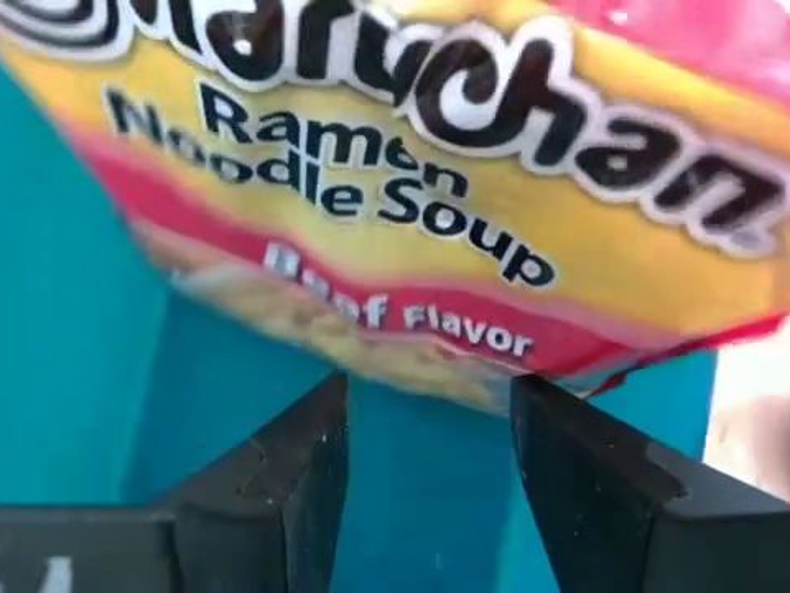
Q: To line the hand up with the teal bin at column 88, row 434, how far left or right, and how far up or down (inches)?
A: To aim the arm at the teal bin, jog it 3.5 inches to the left and 1.0 inches down.
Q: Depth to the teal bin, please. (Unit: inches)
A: Looking through the camera, the teal bin is about 5.5 inches away.
